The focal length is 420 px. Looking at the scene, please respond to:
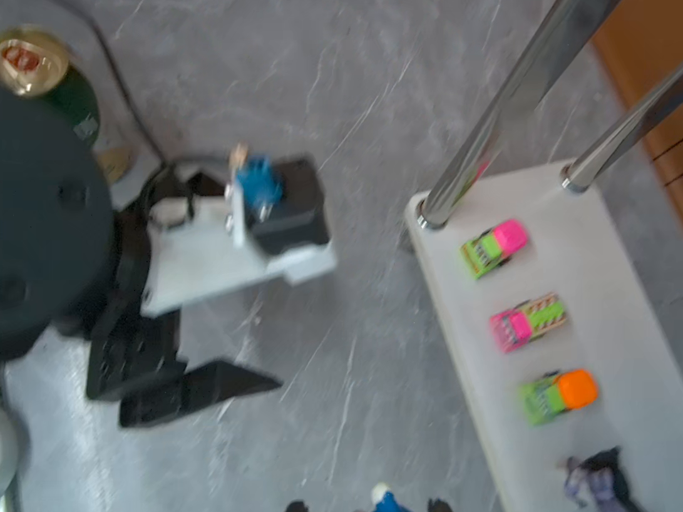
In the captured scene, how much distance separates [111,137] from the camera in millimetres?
374

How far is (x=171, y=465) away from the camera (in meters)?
0.342

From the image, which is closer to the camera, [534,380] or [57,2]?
[534,380]

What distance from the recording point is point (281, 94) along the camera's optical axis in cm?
47.3

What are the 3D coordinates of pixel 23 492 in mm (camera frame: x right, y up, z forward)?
(-239, -168, 324)

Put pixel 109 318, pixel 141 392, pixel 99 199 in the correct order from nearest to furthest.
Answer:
pixel 99 199, pixel 109 318, pixel 141 392

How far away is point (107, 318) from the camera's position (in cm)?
19.6

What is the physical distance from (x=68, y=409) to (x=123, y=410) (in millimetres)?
164

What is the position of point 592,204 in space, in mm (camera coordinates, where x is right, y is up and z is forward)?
(248, 47, 401)

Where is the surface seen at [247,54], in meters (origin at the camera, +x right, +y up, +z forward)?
(-0.100, 0.202, 0.483)

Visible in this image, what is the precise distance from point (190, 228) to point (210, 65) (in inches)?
13.16

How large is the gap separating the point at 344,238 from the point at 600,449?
0.286m

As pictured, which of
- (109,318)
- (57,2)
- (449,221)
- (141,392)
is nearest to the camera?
(109,318)

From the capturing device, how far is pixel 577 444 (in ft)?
1.057

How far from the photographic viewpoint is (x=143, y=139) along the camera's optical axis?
1.423 ft

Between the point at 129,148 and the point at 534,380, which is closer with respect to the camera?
the point at 534,380

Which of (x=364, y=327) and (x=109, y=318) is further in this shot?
(x=364, y=327)

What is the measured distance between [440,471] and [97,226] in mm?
346

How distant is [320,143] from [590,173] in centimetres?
26.9

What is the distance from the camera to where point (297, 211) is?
17.4 cm

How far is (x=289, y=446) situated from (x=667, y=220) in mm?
500

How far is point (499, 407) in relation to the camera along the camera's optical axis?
1.065ft

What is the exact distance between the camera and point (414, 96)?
497 mm
